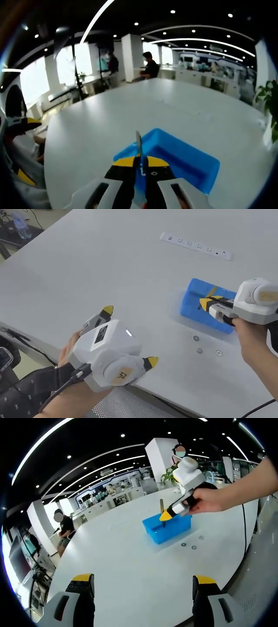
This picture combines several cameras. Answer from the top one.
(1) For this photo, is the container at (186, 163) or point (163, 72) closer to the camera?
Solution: The container at (186, 163) is closest.
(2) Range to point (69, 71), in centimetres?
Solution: Close to 59.2 centimetres.
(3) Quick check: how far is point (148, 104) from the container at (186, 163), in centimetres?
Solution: Estimated: 32.4 centimetres.
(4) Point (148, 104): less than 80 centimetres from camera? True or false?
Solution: true
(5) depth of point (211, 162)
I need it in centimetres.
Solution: The camera is 11.5 centimetres from point (211, 162).
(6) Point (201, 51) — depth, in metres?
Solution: It's roughly 3.592 metres from the lens.
